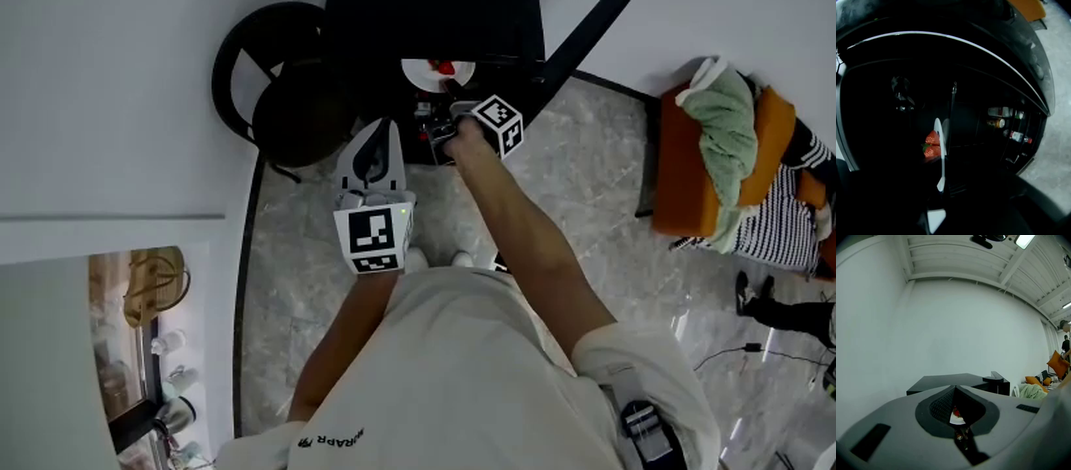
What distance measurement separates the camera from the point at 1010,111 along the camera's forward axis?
0.349m

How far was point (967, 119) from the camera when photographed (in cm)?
43.8

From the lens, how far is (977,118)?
460 millimetres

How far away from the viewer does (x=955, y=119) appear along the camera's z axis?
1.355 ft

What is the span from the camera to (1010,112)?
1.135 feet

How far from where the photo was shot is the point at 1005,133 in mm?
551

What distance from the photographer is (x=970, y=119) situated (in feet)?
1.463

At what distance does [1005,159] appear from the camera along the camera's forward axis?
0.356 metres
